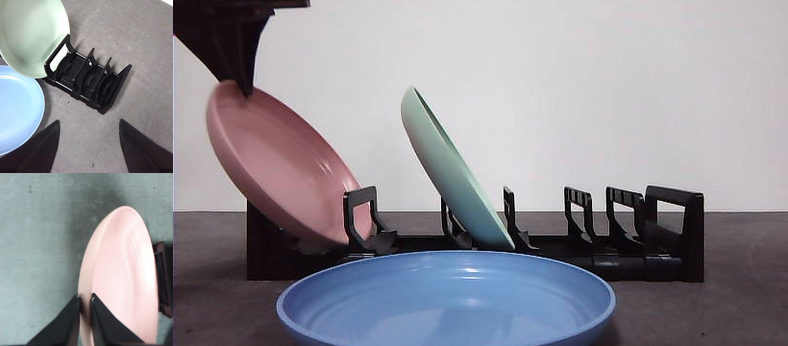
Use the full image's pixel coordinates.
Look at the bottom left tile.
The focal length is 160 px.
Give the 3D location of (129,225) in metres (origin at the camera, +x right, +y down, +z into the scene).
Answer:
(0.054, -0.044, 0.210)

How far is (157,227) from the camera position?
1.008 feet

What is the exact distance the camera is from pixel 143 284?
0.240 m

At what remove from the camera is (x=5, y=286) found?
0.295 metres

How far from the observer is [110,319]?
85 millimetres

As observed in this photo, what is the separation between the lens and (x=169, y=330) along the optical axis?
0.957 ft

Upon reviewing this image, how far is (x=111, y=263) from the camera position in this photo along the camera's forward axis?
6.82 inches

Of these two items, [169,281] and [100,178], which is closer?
[169,281]

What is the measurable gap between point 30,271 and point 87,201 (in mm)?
168

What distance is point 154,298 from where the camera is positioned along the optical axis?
0.793 ft

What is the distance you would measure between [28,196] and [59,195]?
59 mm

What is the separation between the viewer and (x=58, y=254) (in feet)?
0.987

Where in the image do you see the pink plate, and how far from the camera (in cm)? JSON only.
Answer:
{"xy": [122, 281], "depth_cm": 19.9}

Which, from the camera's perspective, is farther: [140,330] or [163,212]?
[163,212]

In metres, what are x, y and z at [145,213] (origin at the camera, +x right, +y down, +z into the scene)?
(0.111, -0.086, 0.309)

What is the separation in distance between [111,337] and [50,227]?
0.264 metres

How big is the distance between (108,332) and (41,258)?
24.5 cm

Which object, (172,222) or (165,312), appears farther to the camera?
(172,222)
